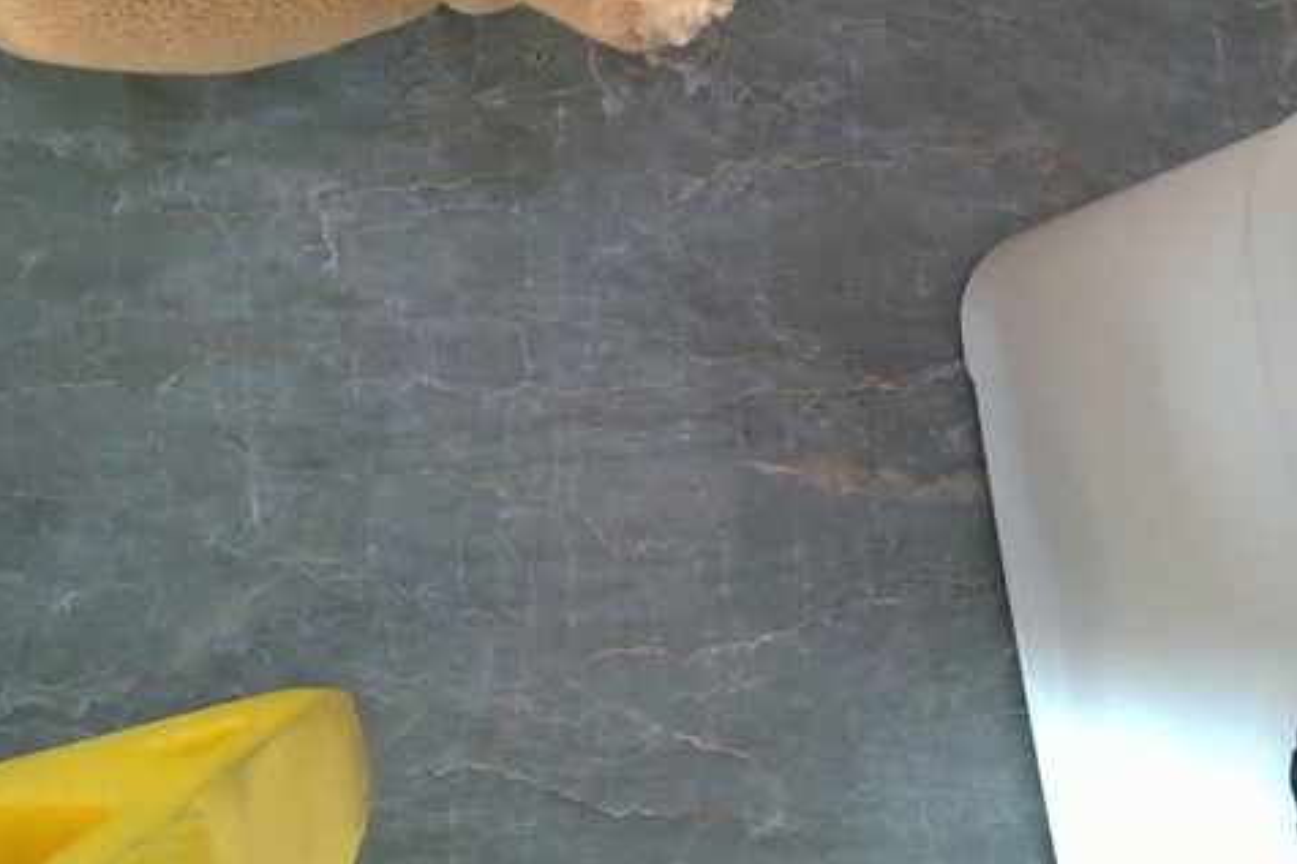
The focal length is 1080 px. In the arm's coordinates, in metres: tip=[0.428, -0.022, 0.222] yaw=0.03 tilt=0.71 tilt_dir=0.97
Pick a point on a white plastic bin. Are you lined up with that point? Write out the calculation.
White plastic bin: at (1230, 369)
Going straight down, the gripper lands at: (473, 561)
Offset right in the picture ~ 0.137 m
Offset up in the picture ~ 0.042 m
Picture right, in the arm's axes = (cos(yaw), sin(yaw)) = (cos(0.03), sin(0.03)) = (1.000, 0.030)
Picture up, in the arm's axes = (-sin(yaw), cos(yaw)) = (-0.030, 1.000)
Move = offset right * picture right + offset up * picture up = 0.137 * (1.000, 0.030) + 0.042 * (-0.030, 1.000) = (0.136, 0.046) m
New position = tip + move = (0.428, -0.022) + (0.136, 0.046) = (0.564, 0.024) m
Length of the move = sqrt(0.136**2 + 0.046**2) = 0.144 m
Lined up (within 0.02 m)? 0.144 >= 0.02, so no
